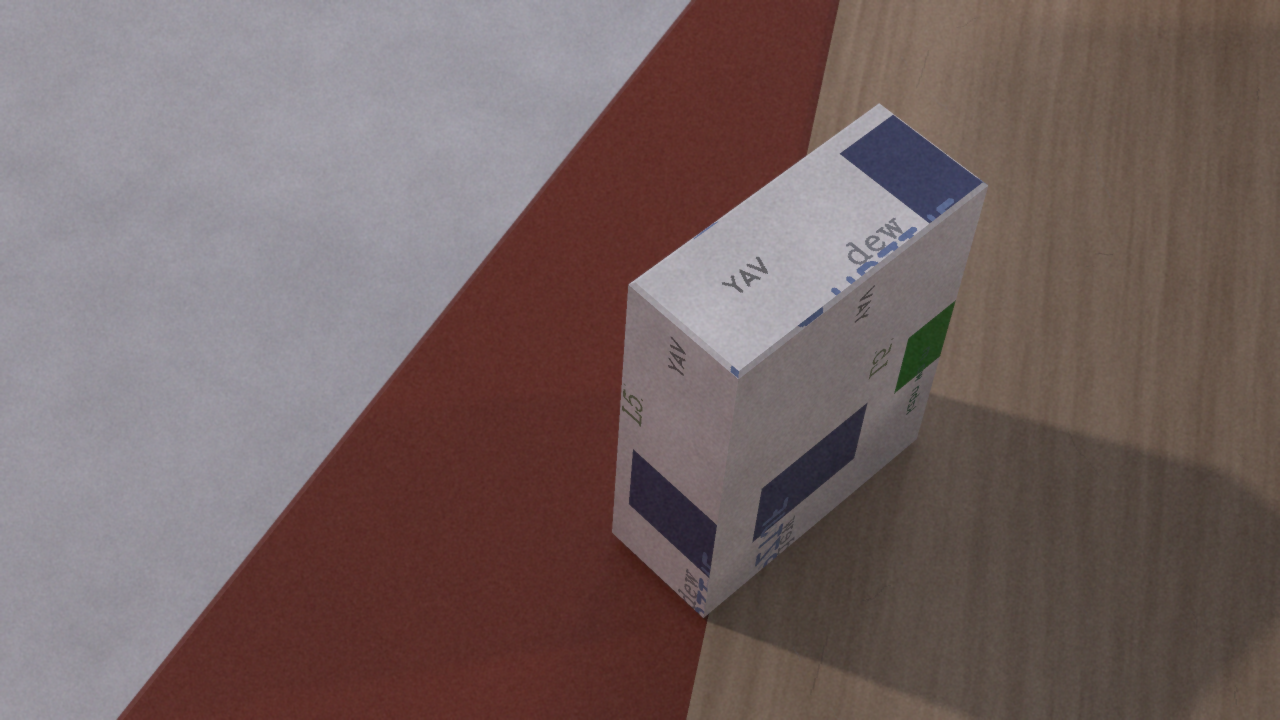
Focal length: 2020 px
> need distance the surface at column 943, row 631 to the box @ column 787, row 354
0.089 m
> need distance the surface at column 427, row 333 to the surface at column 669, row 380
0.105 m
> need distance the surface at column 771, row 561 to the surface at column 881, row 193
0.090 m
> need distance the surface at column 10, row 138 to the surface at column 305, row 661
1.109 m
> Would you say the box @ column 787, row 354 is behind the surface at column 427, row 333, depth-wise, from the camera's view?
no
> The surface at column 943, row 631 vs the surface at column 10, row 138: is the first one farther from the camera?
no
